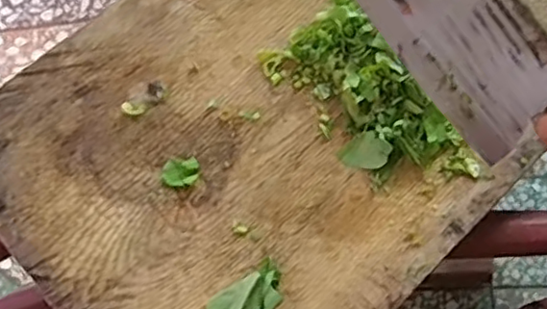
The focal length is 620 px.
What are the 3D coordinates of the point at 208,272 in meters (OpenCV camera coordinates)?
(-0.044, 0.084, 0.468)

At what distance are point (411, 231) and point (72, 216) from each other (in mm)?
245

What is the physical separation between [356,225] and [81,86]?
0.781ft

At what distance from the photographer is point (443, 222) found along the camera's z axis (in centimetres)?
44.6

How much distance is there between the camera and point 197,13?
1.694 feet

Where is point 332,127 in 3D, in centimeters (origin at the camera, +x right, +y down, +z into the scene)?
(4.7, -2.1, 48.3)

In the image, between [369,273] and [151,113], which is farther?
[151,113]

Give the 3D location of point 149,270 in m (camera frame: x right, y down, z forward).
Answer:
(-0.085, 0.080, 0.469)

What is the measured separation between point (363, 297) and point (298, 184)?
0.311 ft

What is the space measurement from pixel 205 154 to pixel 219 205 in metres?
0.041

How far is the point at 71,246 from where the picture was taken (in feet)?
1.562

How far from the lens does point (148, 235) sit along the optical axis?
1.562ft

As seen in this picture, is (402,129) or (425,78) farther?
(402,129)

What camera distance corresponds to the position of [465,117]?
387mm

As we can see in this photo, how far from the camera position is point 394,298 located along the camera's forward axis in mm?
438

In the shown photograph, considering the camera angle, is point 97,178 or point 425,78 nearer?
point 425,78

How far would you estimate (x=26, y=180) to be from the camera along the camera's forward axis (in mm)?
491

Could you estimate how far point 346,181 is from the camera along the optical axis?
1.541 ft

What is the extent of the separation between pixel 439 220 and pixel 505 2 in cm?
17.7

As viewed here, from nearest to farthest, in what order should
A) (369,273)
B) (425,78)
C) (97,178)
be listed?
(425,78), (369,273), (97,178)

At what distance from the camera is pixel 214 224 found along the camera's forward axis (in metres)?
0.476

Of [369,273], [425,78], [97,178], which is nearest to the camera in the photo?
[425,78]

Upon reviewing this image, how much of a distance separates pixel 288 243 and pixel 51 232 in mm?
169
